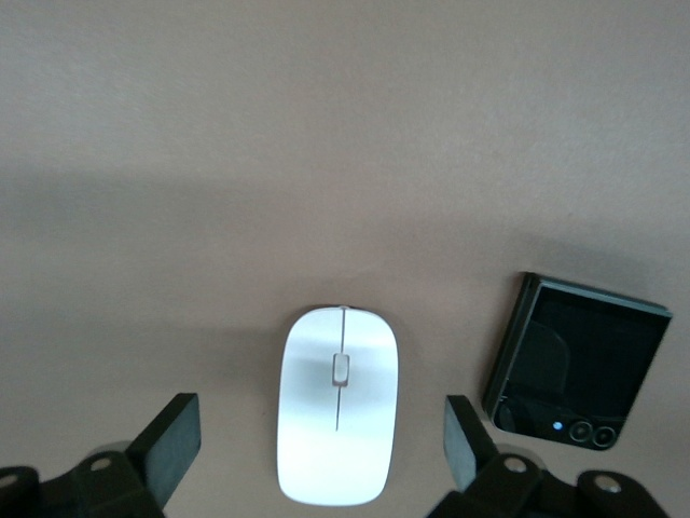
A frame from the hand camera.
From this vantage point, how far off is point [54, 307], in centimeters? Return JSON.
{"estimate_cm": 20.6}
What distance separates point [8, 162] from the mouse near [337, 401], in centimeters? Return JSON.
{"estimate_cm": 19.0}
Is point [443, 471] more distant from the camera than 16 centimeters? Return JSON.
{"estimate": true}
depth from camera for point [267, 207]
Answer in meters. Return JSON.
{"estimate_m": 0.200}
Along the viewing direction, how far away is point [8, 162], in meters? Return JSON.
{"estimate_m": 0.192}
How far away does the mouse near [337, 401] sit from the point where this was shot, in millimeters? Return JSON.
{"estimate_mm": 198}
